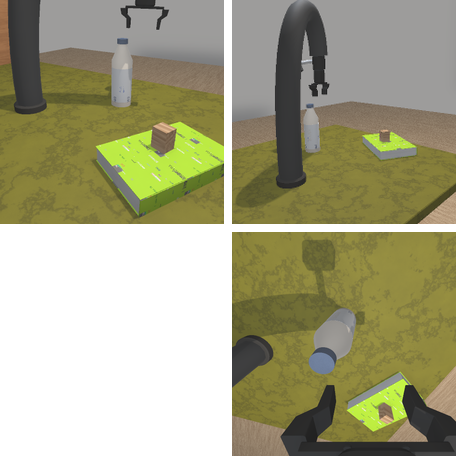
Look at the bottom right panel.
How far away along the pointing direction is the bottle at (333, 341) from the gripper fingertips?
0.060 metres along the approach axis.
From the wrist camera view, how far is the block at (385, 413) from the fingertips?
0.287 metres in a straight line.
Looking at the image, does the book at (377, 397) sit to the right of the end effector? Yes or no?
Yes
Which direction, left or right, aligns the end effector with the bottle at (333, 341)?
Left, judging by the image.
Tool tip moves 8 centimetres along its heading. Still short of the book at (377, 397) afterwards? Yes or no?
Yes
